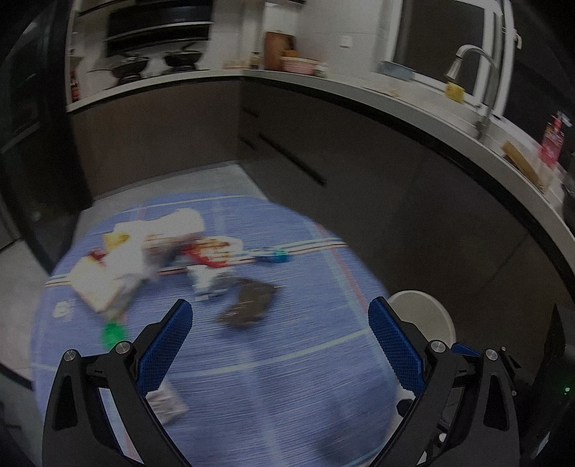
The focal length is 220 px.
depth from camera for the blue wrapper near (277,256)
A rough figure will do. Around 12 inches.
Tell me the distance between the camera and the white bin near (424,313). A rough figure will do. Around 16 inches.
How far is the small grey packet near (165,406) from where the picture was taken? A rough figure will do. Around 6 inches.
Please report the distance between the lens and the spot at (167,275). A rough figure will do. Around 10 inches.
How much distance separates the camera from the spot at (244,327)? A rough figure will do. Around 9 inches.
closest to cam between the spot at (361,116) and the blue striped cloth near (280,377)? The blue striped cloth near (280,377).
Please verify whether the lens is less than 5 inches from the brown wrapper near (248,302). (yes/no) No.
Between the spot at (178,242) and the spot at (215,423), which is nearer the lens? The spot at (215,423).
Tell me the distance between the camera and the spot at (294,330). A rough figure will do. Around 9 inches.
